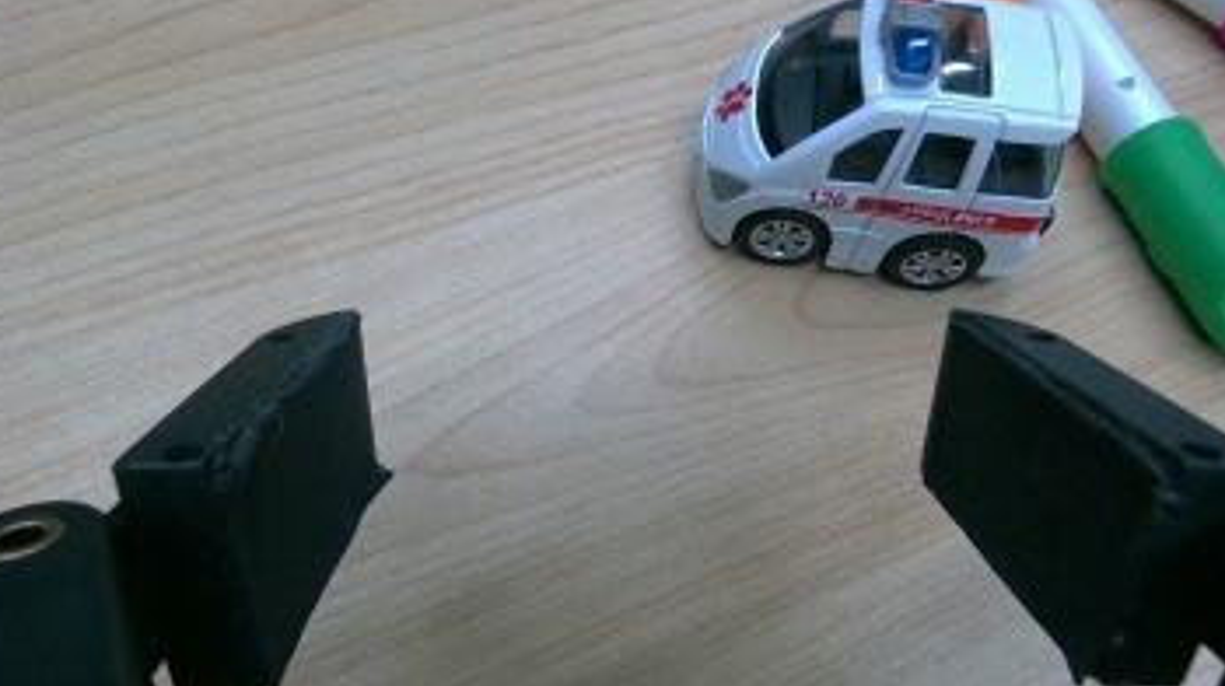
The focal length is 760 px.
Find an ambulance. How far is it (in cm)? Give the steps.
Pixel: (894, 131)
Edges: (713, 90), (1058, 168)
Size in pixels = √((1058 − 713)² + (168 − 90)²) = 354 px
Actual size ≈ 6.1 cm
Distance = focal length × actual size / size in pixels = 760 × 6.1 / 354 = 13.1 cm
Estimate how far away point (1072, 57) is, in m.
0.12
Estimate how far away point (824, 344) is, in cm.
14.2
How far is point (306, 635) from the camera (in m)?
0.12
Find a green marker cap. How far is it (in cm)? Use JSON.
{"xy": [1209, 236], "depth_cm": 13.9}
